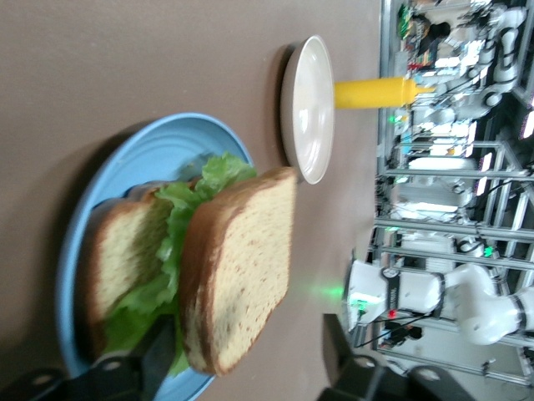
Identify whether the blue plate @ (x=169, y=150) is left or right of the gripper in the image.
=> left
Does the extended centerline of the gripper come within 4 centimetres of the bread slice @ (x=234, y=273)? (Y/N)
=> Y
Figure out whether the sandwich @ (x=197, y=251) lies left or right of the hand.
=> left
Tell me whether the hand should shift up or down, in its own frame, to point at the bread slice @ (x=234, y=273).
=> up
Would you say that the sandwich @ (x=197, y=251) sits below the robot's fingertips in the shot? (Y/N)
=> N
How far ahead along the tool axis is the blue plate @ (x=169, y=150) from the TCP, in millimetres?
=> 59 millimetres
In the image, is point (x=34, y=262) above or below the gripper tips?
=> above
